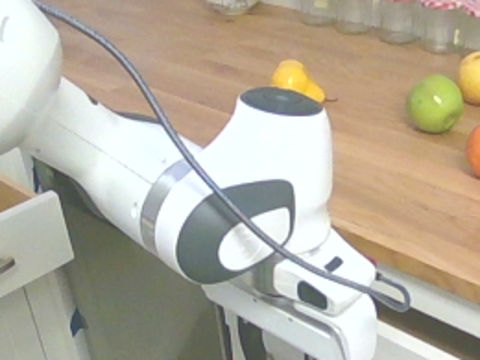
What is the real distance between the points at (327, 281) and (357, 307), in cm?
4.0
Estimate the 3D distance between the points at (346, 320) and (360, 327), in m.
0.019
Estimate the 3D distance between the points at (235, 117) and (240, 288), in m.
0.219
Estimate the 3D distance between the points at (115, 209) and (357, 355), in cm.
24.6
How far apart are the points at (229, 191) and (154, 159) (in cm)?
7.6
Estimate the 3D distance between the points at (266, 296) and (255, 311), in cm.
3.2
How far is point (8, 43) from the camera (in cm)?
34.7
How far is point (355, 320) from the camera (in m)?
0.627
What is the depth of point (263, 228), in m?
0.542
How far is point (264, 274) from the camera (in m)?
0.633
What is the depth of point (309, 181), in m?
0.581
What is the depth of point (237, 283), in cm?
71.6
